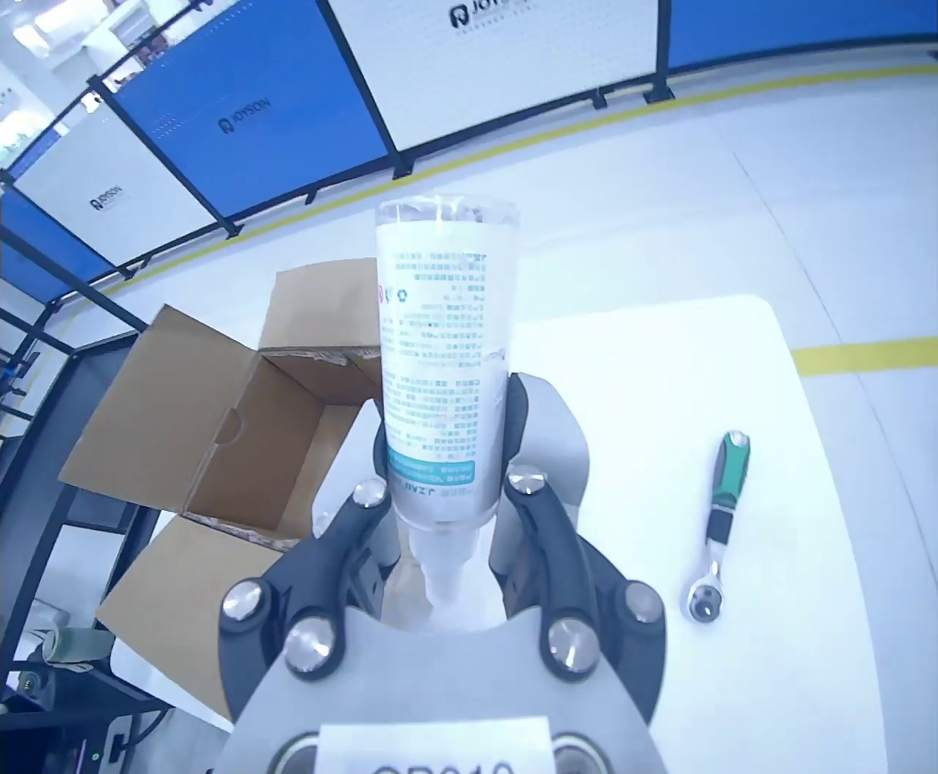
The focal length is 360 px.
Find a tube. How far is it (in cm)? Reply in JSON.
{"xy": [448, 253], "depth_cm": 8.1}
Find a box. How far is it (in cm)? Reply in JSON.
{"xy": [229, 436], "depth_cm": 46.0}
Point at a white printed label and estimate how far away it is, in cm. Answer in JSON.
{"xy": [516, 745], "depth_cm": 5.0}
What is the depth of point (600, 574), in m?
0.07
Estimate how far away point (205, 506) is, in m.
0.42
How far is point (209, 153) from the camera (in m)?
2.21
